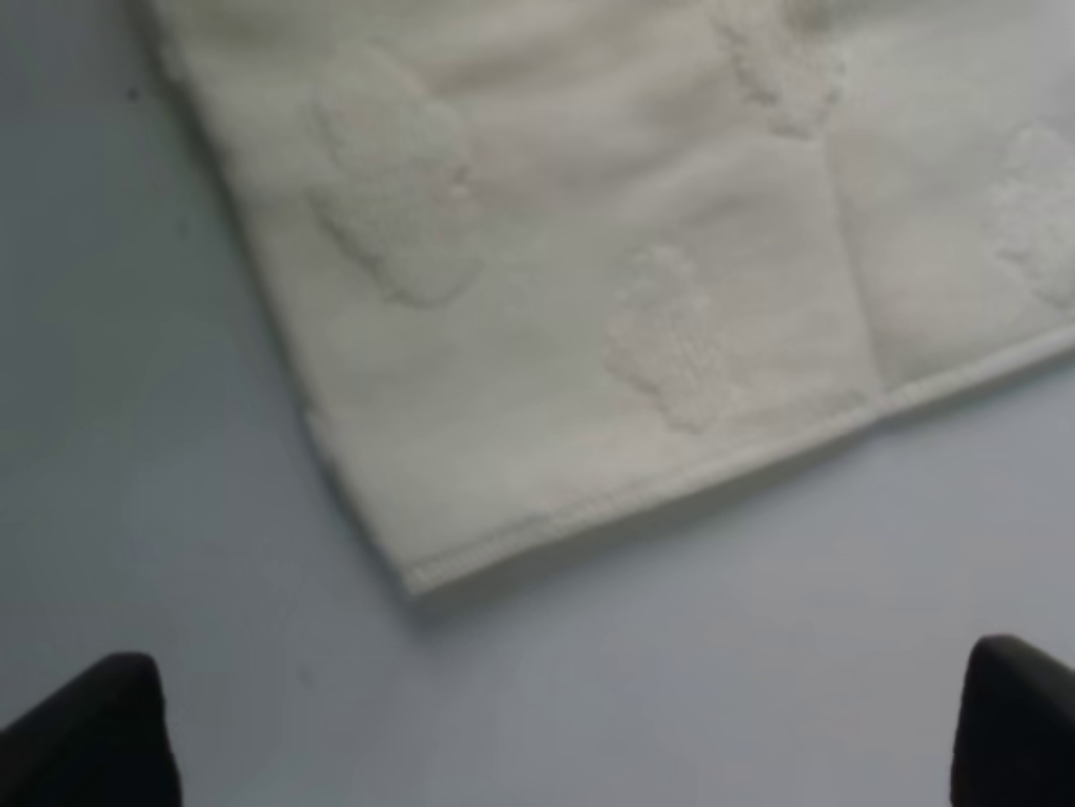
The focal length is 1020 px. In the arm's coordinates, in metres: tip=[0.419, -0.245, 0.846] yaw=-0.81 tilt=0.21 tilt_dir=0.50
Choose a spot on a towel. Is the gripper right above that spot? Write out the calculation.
Towel: pixel (598, 256)
Going straight down, the gripper lands at: (512, 467)
Offset right in the picture ≈ 0.019 m
Offset up in the picture ≈ 0.042 m
Picture right, in the arm's axes = (cos(yaw), sin(yaw)) = (cos(-0.81), sin(-0.81)) = (0.689, -0.724)
Picture up, in the arm's axes = (-sin(yaw), cos(yaw)) = (0.724, 0.689)
Move = offset right × picture right + offset up × picture up = 0.019 × (0.689, -0.724) + 0.042 × (0.724, 0.689) = (0.043, 0.015) m
Goal = tip + move = (0.419, -0.245) + (0.043, 0.015) = (0.462, -0.230) m
Distance to move = √(0.043² + 0.015²) = 0.046 m
Lined up (within 0.02 m)? 0.046 ≥ 0.02, so no
